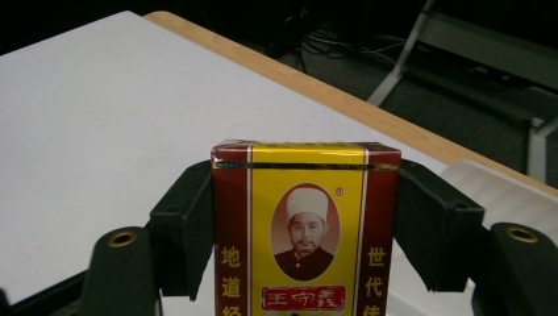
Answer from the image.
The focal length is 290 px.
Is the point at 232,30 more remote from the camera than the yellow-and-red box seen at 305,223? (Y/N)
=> Y
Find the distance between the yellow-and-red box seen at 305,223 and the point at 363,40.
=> 6.2 feet
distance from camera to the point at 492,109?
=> 5.1 feet
